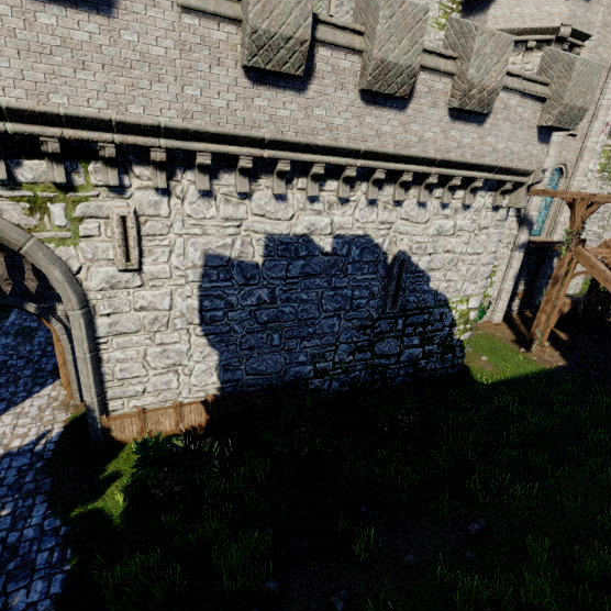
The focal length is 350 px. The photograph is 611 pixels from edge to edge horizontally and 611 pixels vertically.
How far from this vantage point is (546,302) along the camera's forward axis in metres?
18.2

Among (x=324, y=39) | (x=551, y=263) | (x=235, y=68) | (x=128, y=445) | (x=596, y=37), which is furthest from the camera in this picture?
(x=551, y=263)

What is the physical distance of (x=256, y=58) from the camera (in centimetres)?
751

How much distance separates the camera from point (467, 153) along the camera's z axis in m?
11.2

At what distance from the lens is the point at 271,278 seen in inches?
408

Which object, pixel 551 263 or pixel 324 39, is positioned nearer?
pixel 324 39

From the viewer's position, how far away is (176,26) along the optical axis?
6.96 metres

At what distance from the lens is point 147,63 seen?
695cm

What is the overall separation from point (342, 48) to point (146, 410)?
421 inches

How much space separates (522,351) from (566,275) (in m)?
4.12

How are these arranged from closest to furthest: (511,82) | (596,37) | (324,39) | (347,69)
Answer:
(324,39), (347,69), (511,82), (596,37)

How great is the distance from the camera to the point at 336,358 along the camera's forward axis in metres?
12.6

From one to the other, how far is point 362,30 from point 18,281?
36.7ft

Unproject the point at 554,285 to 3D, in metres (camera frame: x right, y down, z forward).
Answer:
(12.12, -0.95, 17.83)

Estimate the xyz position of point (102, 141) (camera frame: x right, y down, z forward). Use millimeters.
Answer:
(-4153, -3339, 7112)

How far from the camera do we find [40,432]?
32.9 feet

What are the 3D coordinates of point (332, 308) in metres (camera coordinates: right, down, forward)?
(0.86, 0.11, 11.74)

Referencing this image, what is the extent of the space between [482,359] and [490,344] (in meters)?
2.32

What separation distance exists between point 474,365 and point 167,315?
14075 mm

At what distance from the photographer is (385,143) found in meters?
9.89

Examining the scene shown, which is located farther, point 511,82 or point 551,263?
point 551,263

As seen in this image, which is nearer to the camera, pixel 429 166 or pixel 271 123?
pixel 271 123

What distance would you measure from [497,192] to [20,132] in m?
13.8
